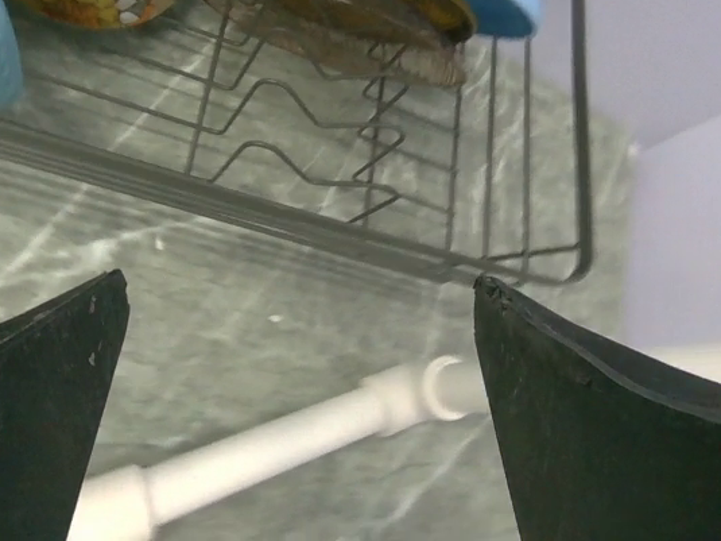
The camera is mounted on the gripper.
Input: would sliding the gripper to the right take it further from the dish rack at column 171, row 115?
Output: Yes.
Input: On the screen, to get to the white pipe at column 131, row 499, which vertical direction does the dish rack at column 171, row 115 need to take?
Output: Down.
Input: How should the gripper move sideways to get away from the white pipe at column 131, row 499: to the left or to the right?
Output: Right.
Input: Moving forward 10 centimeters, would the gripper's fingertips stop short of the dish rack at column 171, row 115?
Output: Yes.
